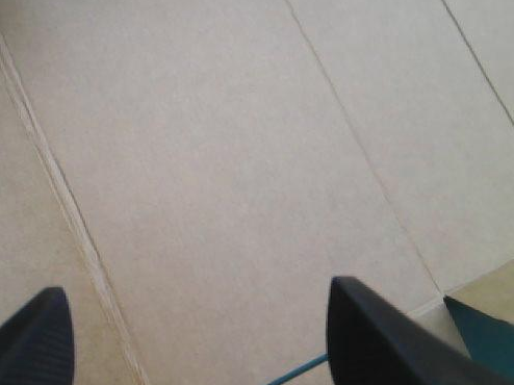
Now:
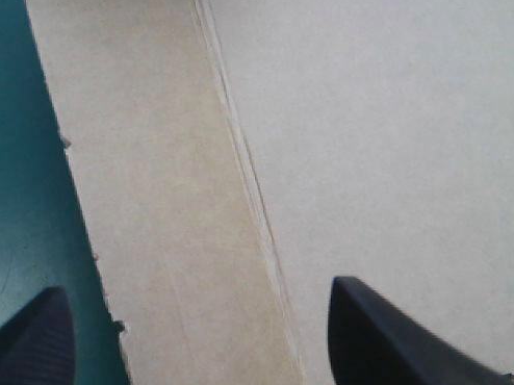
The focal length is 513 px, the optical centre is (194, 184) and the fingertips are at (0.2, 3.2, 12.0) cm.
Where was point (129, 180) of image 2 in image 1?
out of view
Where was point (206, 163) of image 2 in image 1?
[11, 186]
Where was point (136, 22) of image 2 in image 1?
out of view
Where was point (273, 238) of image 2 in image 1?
[98, 253]
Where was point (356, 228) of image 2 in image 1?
[178, 228]
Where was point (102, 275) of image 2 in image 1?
out of view
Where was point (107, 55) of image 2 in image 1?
out of view
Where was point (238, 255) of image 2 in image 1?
[57, 273]
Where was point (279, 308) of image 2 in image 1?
[113, 321]
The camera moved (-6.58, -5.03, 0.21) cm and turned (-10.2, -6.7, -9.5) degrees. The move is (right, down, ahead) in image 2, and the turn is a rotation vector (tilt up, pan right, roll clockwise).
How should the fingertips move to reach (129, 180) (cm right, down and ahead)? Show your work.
Same point in image 1: out of view, so can't triangulate
Estimated depth ≈ 24.7 cm
Right of the camera = (x - centre x) × depth / focal length = (129 - 194) × 24.7 / 513 = -3.1 cm
Down from the camera = (y - centre y) × depth / focal length = (180 - 184) × 24.7 / 513 = -0.2 cm
Offset = (right, down, depth) - fingertips = (-3.1, -0.2, 24.7) - (0.2, 3.2, 12.0) = (-3.3, -3.4, 12.7) cm
Is that point where the fingertips would close? no
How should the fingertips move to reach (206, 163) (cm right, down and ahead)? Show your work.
Same point in image 1: (11, 186)
Lens distortion: small
With the camera's turn undone = (11, 186) rotated by (10.2, 6.7, 9.5) degrees = (83, 70)
Shift in x = 83 - 206 = -123 px
Pixels from centre = 83 - 194 = -111 px
Depth = (focal length × move right - pixels from centre × move ahead) / shift = (513 × (-6.58) - (-111) × 0.21) / (-123) = (-3375.54 - (-23.31)) / (-123) = -3352.23 / (-123) = 27.3 cm
Right of the camera = (x - centre x) × depth / focal length = (206 - 194) × 27.3 / 513 = 0.6 cm
Down from the camera = (y - centre y) × depth / focal length = (163 - 184) × 27.3 / 513 = -1.1 cm
Offset = (right, down, depth) - fingertips = (0.6, -1.1, 27.3) - (0.2, 3.2, 12.0) = (0.4, -4.3, 15.3) cm
Is that point where the fingertips would close? no
